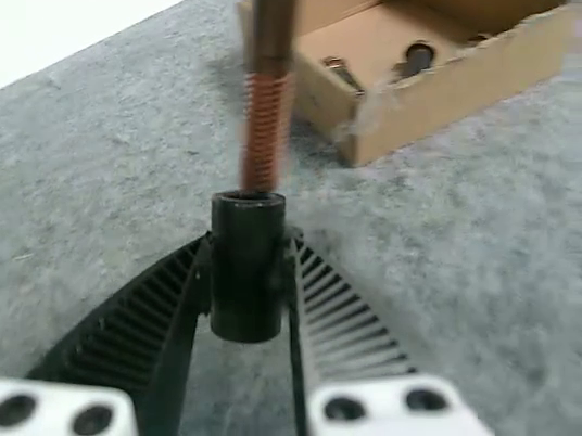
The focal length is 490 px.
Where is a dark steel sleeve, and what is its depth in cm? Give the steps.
Pixel: (248, 227)
Edges: (212, 266), (279, 267)
Size in the image = √((279 - 212)² + (267 - 266)²) = 67 px
Actual size ≈ 1.8 cm
Depth = focal length · actual size / size in the image = 490 · 1.8 / 67 = 13.2 cm
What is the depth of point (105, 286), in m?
0.251
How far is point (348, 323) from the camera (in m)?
0.094
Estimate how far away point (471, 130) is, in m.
0.278
